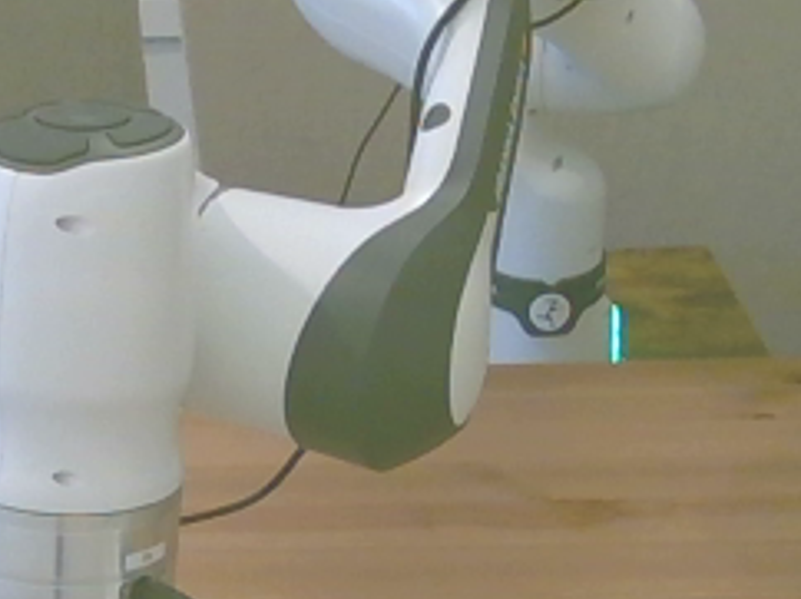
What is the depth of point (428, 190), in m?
0.51
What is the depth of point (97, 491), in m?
0.44
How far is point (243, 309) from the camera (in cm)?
48.1
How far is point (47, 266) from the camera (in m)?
0.41
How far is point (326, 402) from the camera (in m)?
0.48
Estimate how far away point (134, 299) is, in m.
0.42
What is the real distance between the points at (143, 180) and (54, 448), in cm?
9.5
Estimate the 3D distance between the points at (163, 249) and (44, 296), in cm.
4.2
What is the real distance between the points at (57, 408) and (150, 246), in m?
0.06
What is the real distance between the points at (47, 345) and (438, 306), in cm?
14.2
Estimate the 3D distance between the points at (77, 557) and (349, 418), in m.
0.11
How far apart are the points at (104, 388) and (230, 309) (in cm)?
7.3
